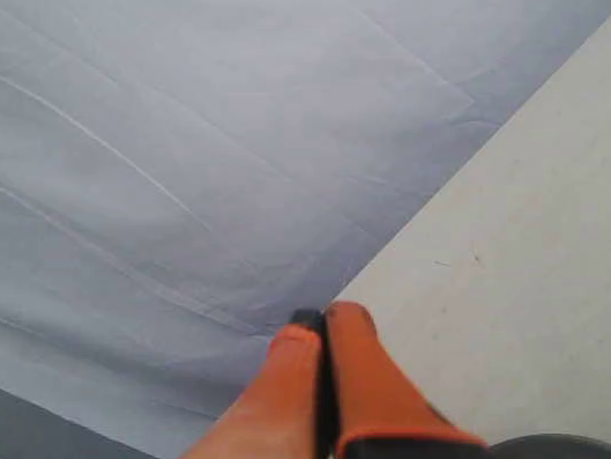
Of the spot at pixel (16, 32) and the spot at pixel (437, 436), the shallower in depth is the spot at pixel (437, 436).
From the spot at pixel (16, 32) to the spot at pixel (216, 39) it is 26.6 cm.
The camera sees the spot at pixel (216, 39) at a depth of 76.6 cm.
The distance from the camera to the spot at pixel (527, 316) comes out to 44.7 cm.
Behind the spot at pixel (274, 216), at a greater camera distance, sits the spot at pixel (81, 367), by 15.1 cm.
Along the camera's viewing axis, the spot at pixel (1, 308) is 97.7 cm out.
